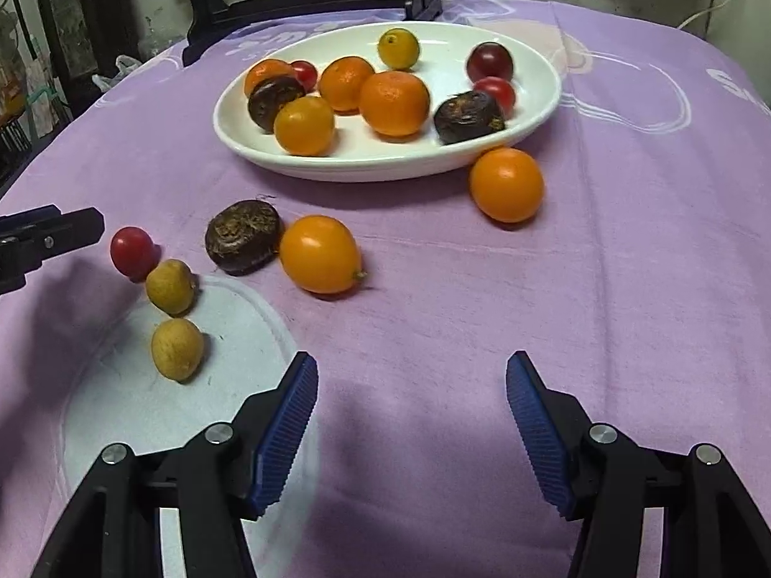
- If a banner gradually covered the image from the bottom up, which of the orange fruit near column 505, row 178 or the large orange near column 340, row 82 would be hidden first?
(a) the large orange (b) the orange fruit
- b
- If the orange fruit near column 505, row 178 started tipping sideways toward the large orange near column 340, row 82, which side of the orange fruit near column 505, row 178, left or right as the camera sees it, would need a brace?
(a) right (b) left
- b
- If the red tomato near column 132, row 248 should be pushed toward the large orange near column 340, row 82, do the fingers go on its right or left side in the camera image?
(a) left (b) right
- a
- Scanning the image right to left, which of the red tomato near column 132, row 248 or the orange fruit near column 505, row 178 would the arm reach last?
(a) the red tomato (b) the orange fruit
- a
- With image rows numbered from the top starting at zero, is the row number of the red tomato near column 132, row 248 larger than that of the large orange near column 340, row 82?
(a) no (b) yes
- b
